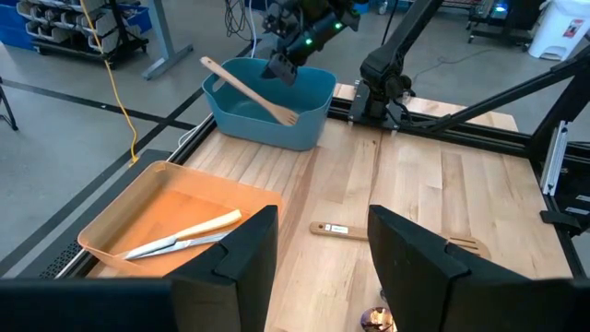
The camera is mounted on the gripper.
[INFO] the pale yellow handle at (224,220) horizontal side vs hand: Left
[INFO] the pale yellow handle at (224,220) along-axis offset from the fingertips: 0.35 m
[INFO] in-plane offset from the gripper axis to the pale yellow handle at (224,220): 0.14 m left, then 0.20 m down
